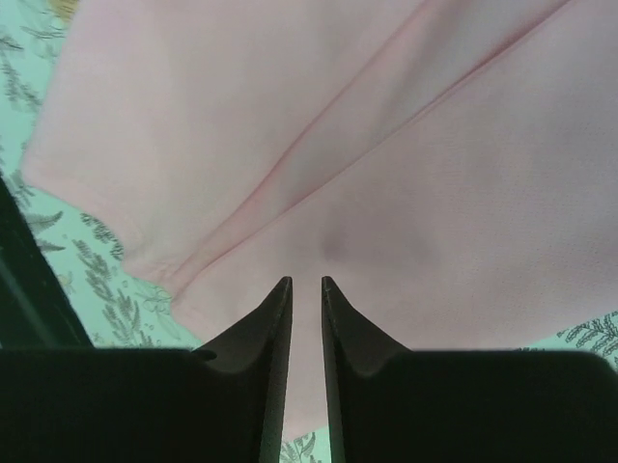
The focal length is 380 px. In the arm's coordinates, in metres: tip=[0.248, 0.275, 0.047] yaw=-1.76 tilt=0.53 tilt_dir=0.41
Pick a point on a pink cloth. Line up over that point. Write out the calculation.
Pink cloth: pixel (410, 149)
Spot straight below the gripper: (329, 246)
Offset right in the picture ≈ 0.033 m
Offset up in the picture ≈ 0.048 m
Picture right, in the arm's axes = (cos(yaw), sin(yaw)) = (cos(-1.76), sin(-1.76)) = (-0.188, -0.982)
Picture up, in the arm's axes = (-sin(yaw), cos(yaw)) = (0.982, -0.188)
Move = offset right · picture right + offset up · picture up = 0.033 · (-0.188, -0.982) + 0.048 · (0.982, -0.188) = (0.041, -0.041) m
Goal = tip + move = (0.248, 0.275) + (0.041, -0.041) = (0.289, 0.234) m
Length of the move = √(0.041² + (-0.041)²) = 0.058 m
Lined up already (within 0.02 m)? 0.058 ≥ 0.02, so no
